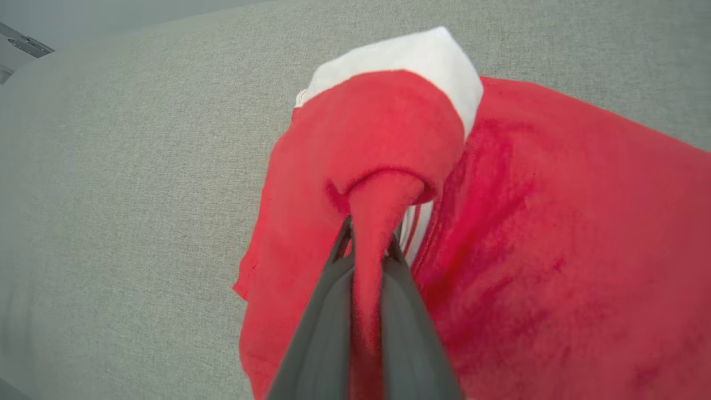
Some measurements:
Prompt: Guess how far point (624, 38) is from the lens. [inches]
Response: Depth: 7.1in.

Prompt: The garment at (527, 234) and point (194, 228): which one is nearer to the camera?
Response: The garment at (527, 234) is in front.

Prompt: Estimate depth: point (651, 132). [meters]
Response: Maybe 0.152m.

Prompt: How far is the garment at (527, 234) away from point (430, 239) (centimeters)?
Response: Looks like 5.5cm.

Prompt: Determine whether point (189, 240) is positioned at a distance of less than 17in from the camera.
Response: yes

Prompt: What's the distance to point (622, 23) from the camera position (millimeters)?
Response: It's 184mm away.

